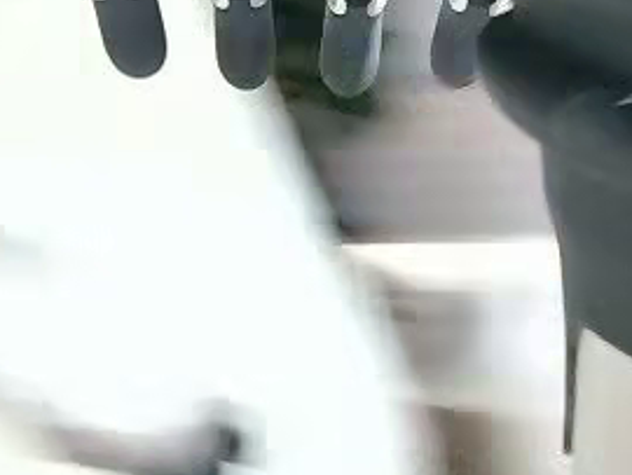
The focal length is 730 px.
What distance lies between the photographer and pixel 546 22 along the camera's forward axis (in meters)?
0.063

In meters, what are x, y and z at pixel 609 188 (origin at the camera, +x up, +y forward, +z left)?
(0.004, 0.063, -0.025)

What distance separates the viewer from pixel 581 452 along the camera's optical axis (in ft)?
0.266

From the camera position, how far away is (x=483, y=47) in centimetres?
7.0

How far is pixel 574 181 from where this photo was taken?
65 mm

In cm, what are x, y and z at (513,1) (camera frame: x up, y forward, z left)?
(2.1, 6.5, -1.7)

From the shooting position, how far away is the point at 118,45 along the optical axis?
0.563 ft

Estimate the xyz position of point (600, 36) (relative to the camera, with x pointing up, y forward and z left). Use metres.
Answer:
(0.016, 0.060, -0.023)

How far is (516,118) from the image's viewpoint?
68mm

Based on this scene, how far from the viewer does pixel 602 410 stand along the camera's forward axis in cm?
7.6

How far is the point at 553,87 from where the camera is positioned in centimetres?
6.4

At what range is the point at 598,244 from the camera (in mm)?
66
